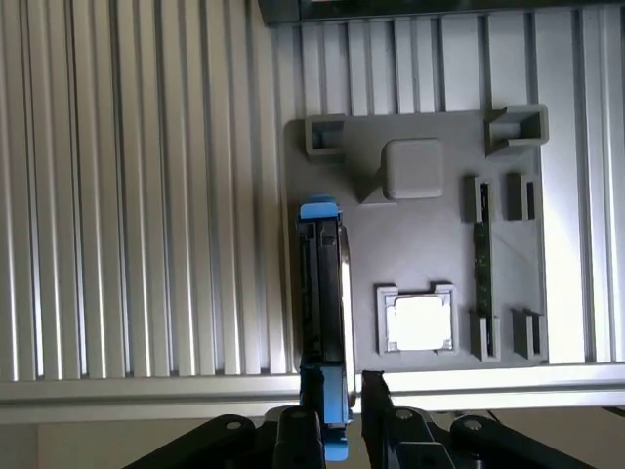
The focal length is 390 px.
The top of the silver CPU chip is 0.021 meters above the table.
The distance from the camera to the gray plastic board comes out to 0.316 meters.
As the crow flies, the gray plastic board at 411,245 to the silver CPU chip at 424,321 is 0.062 meters.
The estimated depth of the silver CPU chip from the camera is 0.303 meters.
